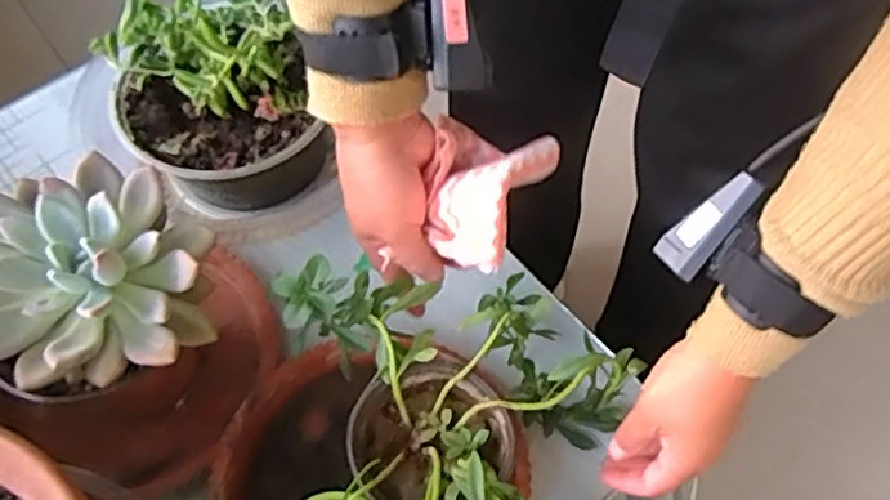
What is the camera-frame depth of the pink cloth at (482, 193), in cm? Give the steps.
Edges: (459, 123), (459, 268)
True span across the view ~ 9.0 cm
Span in the image = 268 - 123 = 145 px
Focal length ~ 750 px
Distance from the camera = focal length * true span / span in the image = 750 * 9.0 / 145 = 46.6 cm
